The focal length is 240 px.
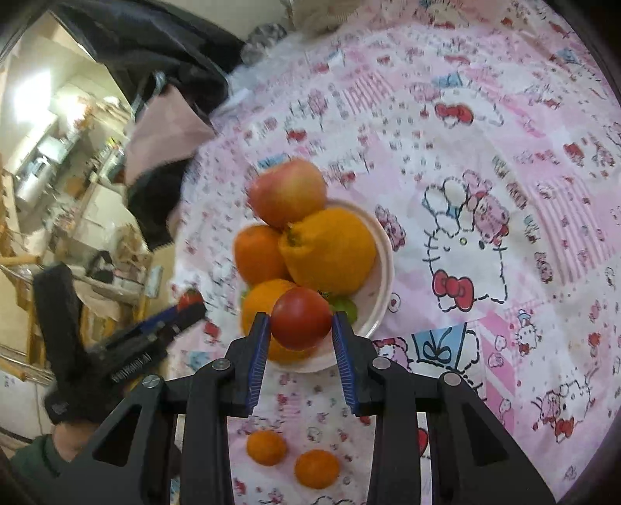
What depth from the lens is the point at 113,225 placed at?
1649 mm

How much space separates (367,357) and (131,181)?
57.2 centimetres

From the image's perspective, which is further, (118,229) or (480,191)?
(118,229)

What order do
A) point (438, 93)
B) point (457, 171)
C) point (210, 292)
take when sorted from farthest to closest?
1. point (210, 292)
2. point (438, 93)
3. point (457, 171)

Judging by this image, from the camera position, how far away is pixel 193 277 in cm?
40.5

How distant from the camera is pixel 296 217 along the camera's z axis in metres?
0.232

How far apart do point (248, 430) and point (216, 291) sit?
0.210 metres

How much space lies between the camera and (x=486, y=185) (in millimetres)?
177

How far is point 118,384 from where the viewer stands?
0.104 metres

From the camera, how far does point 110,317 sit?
1144 mm

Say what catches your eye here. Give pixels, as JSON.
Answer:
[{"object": "small green fruit", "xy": [345, 306]}]

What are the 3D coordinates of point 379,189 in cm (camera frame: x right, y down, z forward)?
(9.1, -7.9, 25.8)

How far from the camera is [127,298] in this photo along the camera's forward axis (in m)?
1.288

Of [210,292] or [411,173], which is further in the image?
[210,292]

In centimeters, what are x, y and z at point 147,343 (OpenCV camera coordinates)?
(-10.3, 5.7, 13.0)

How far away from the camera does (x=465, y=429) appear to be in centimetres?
4.1

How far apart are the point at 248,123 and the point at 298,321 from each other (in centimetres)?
52.3

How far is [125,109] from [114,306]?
2564mm
